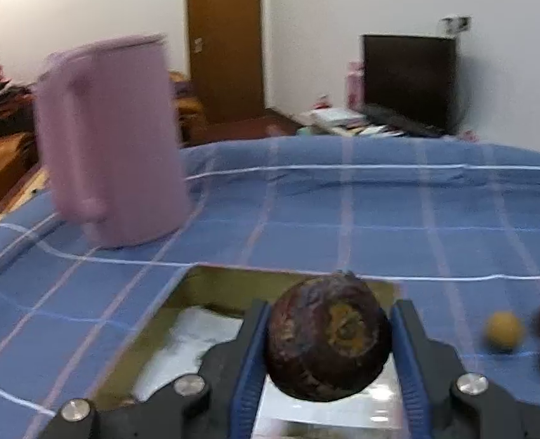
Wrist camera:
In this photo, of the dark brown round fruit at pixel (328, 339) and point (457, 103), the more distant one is point (457, 103).
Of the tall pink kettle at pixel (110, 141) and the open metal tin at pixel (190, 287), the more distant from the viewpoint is the tall pink kettle.
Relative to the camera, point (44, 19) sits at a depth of 3.27 metres.
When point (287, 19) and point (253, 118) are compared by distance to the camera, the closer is point (287, 19).
